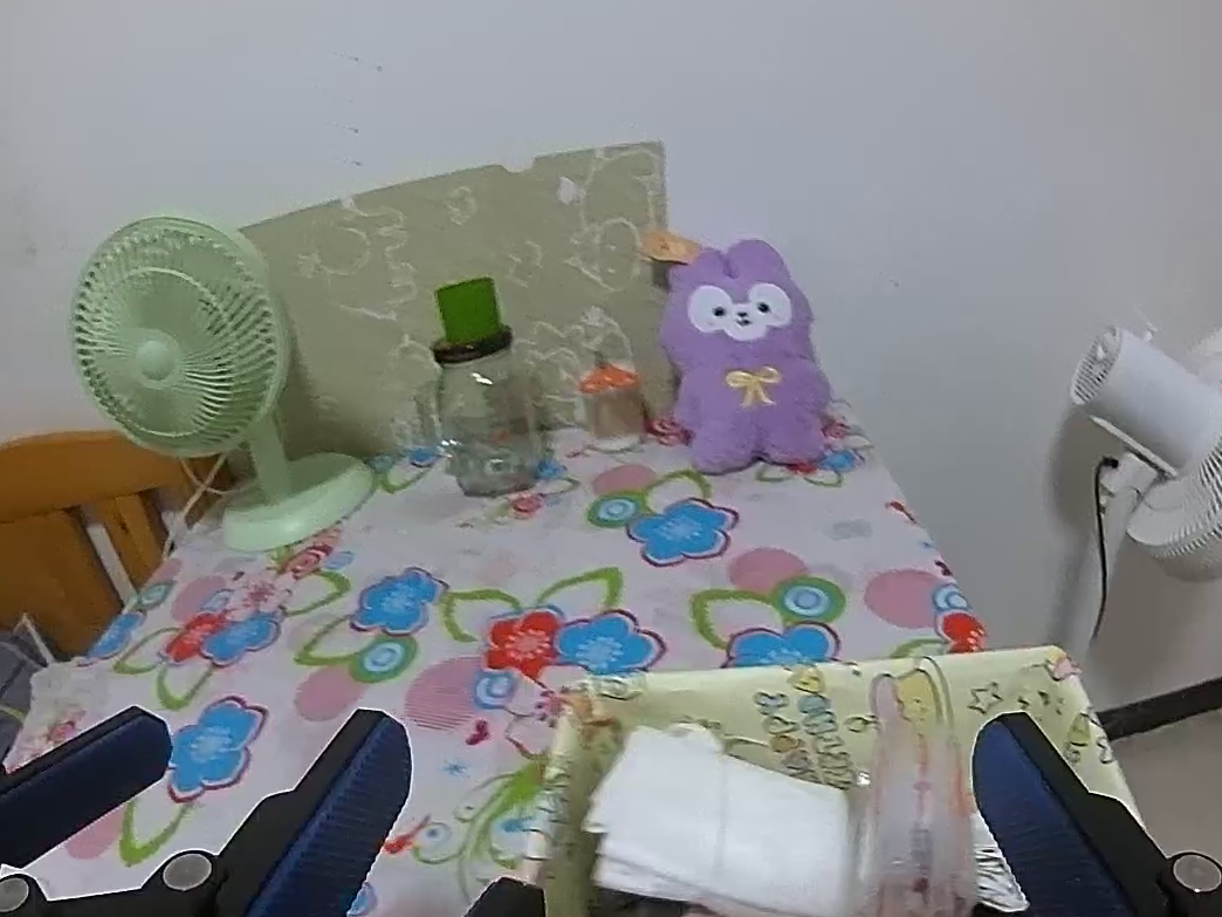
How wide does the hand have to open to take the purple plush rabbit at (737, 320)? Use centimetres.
12.0 cm.
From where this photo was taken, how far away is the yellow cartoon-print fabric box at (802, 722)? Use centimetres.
26.6 cm.
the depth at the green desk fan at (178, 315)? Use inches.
17.1 in.
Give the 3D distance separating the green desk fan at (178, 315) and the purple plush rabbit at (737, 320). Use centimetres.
46.6 cm.
